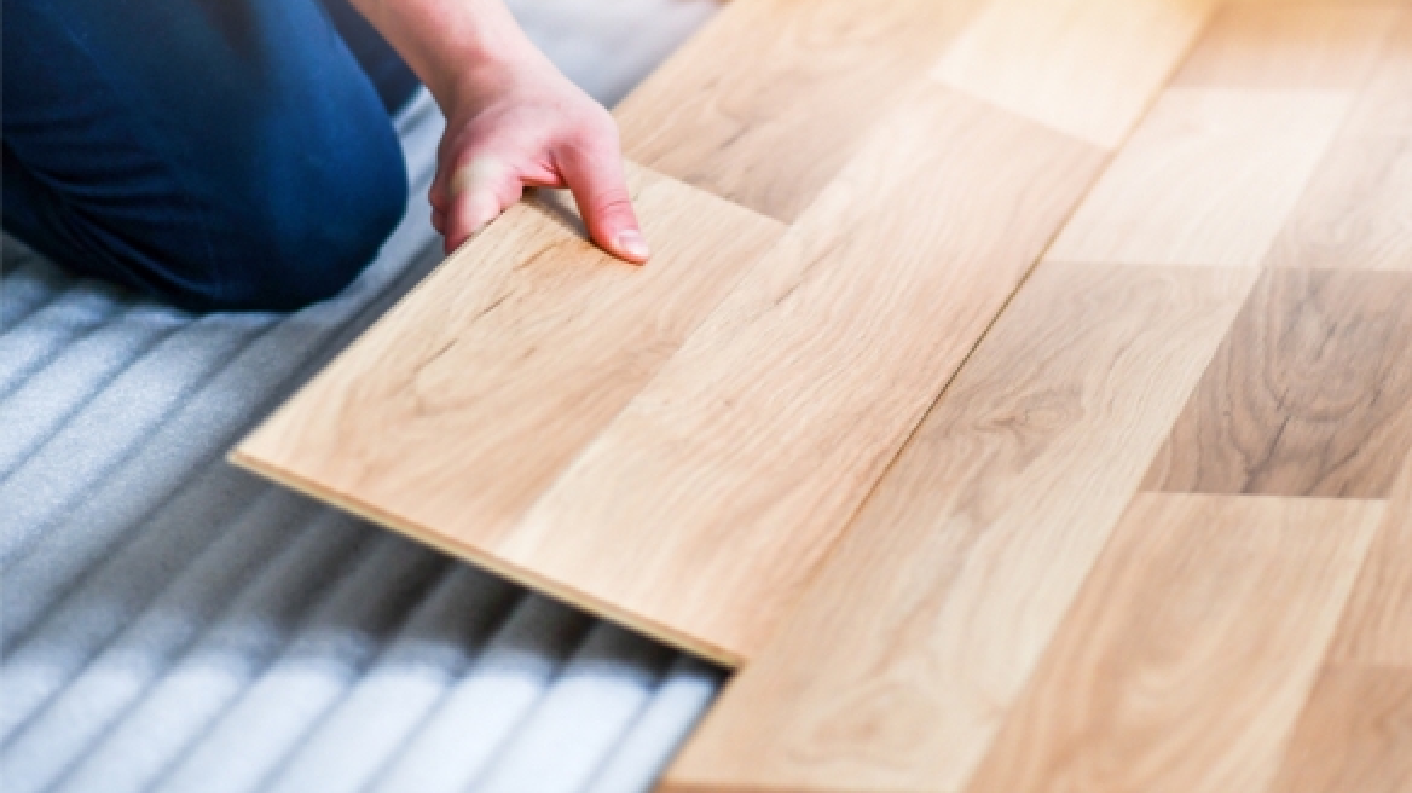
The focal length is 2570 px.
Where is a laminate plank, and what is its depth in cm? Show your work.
Pixel: (806, 375)
Edges: (608, 598), (1033, 124)
Apparent span = √((1033 − 608)² + (598 − 124)²) = 637 px
Actual span ≈ 27.0 cm
Depth = focal length × actual span ÷ apparent span = 2570 × 27.0 ÷ 637 = 108.9 cm
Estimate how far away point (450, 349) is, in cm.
105.0
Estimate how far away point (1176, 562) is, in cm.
101.1
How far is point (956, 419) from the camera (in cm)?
109.5
